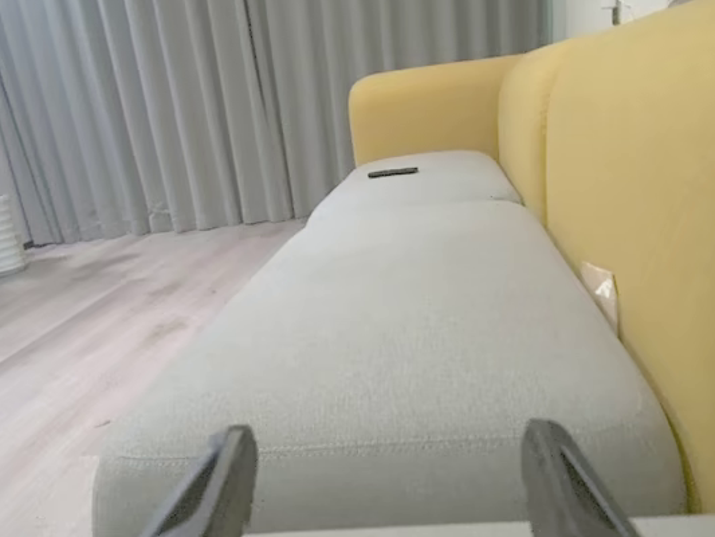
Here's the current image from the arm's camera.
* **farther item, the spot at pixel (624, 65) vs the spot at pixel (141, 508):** spot at pixel (624, 65)
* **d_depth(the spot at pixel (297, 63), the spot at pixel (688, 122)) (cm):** 311.3
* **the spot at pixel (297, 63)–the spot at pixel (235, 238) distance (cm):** 97.5
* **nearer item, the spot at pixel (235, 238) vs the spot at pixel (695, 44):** spot at pixel (695, 44)
